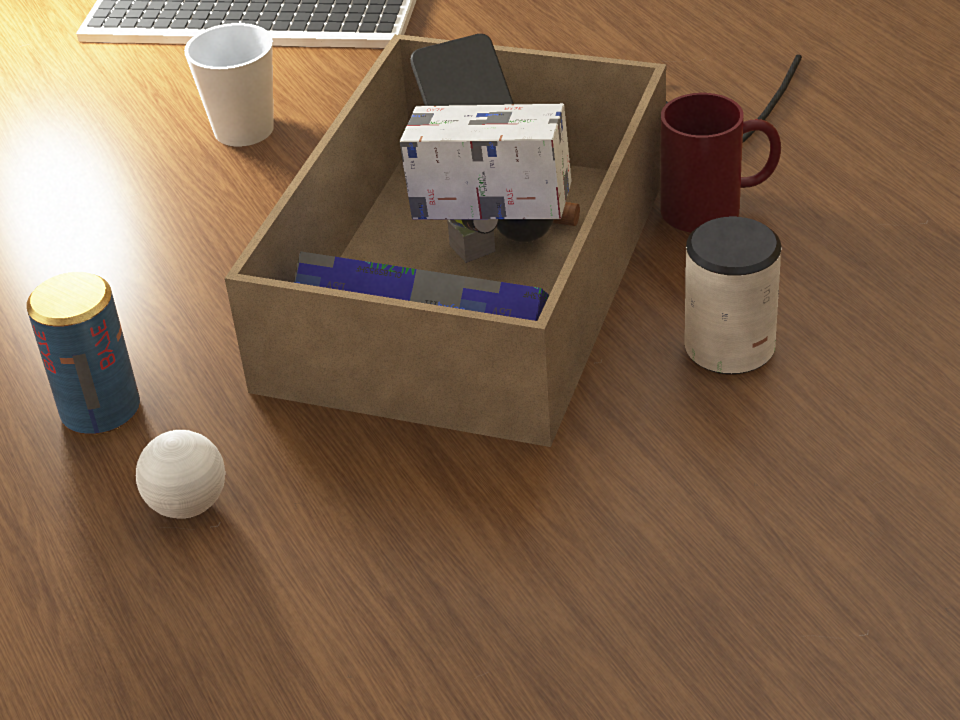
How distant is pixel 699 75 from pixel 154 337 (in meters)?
0.628

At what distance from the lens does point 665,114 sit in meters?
1.504

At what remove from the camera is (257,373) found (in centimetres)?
138.8

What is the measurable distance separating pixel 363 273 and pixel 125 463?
0.242m

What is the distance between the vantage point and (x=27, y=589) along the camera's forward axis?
1.256 meters

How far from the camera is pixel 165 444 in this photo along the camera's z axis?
1.268 meters

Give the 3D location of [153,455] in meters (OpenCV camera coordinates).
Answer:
(-0.242, 0.071, 1.265)

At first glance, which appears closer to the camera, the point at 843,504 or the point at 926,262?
the point at 843,504

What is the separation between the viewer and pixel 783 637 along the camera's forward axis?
46.29 inches

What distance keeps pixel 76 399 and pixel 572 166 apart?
20.97 inches

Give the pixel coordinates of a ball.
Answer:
(180, 474)

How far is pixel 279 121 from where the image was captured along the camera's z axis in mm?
1718

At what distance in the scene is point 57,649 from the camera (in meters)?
1.211

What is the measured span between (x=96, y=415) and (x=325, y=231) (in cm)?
26.5

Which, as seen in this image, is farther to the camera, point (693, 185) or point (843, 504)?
point (693, 185)

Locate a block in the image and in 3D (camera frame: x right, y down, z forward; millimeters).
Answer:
[470,242], at (-8, -104, 1503)

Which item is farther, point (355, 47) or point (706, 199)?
point (355, 47)

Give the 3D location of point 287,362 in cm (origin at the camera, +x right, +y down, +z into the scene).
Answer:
(-15.4, 0.2, 136.8)

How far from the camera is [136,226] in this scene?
62.85 inches
